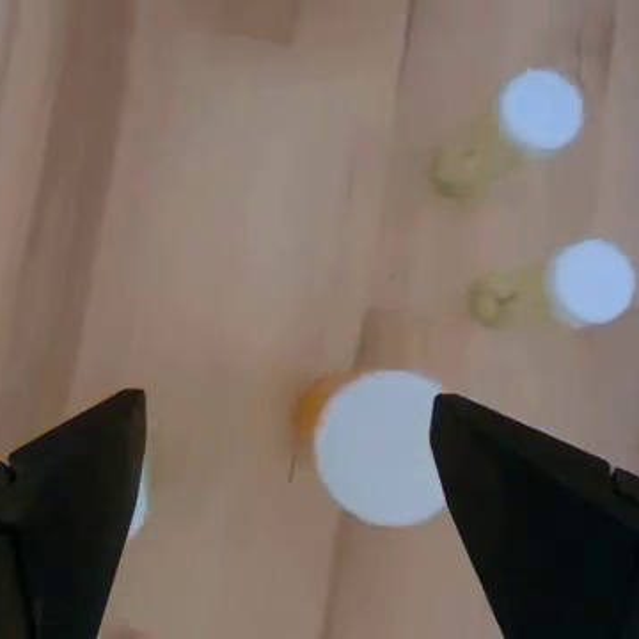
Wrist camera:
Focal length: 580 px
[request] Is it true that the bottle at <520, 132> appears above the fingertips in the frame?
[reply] yes
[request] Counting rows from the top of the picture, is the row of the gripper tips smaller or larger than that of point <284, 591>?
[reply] smaller
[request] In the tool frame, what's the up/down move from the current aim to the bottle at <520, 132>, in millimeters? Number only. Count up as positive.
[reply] 51
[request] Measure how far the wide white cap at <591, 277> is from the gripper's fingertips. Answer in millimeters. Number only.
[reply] 126
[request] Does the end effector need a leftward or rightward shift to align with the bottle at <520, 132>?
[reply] right
